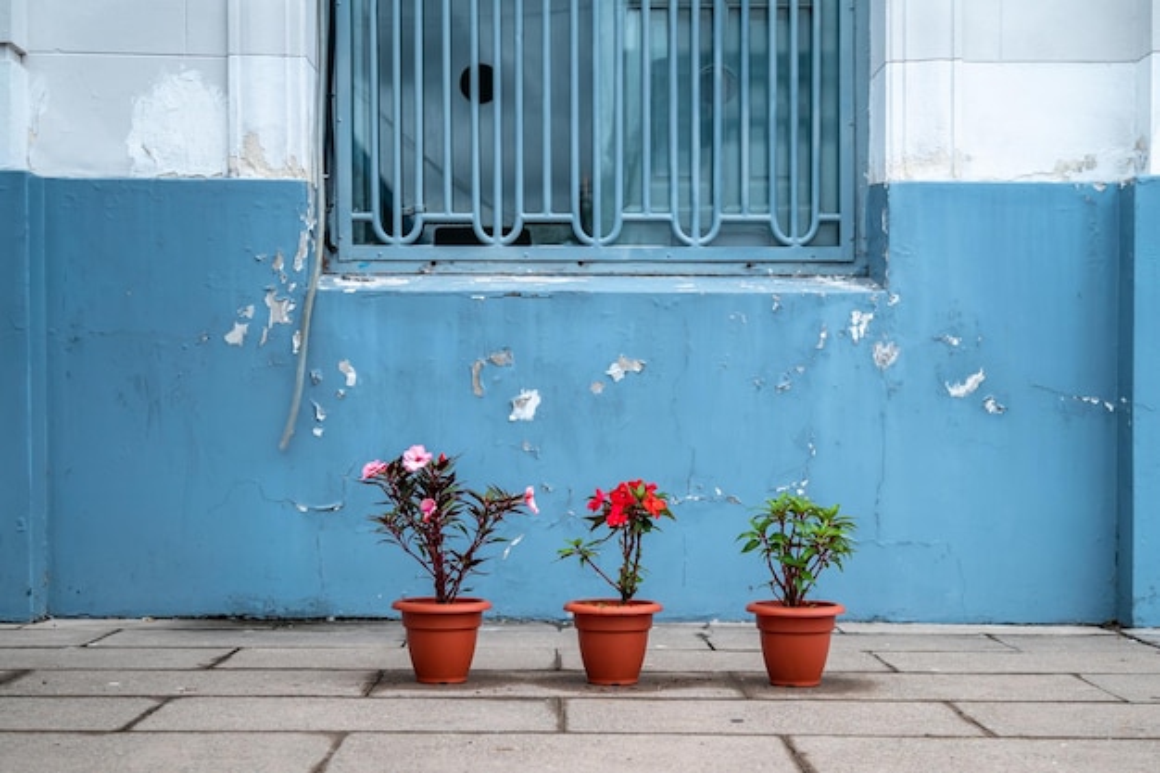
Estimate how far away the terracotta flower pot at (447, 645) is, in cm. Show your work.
Edge pixels: (392, 606), (490, 606)
Real size ≈ 32.9 cm
Size in pixels = 490 - 392 = 98 px
Focal length ≈ 1640 px
Depth = focal length * real size / size in pixels = 1640 * 32.9 / 98 = 550.6 cm
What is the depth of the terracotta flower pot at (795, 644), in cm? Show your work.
Edge pixels: (746, 608), (844, 608)
Real size ≈ 32.6 cm
Size in pixels = 844 - 746 = 98 px
Depth = focal length * real size / size in pixels = 1640 * 32.6 / 98 = 545.6 cm
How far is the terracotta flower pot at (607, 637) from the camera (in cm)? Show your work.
Edge pixels: (563, 608), (662, 608)
Real size ≈ 32.8 cm
Size in pixels = 662 - 563 = 99 px
Depth = focal length * real size / size in pixels = 1640 * 32.8 / 99 = 543.4 cm
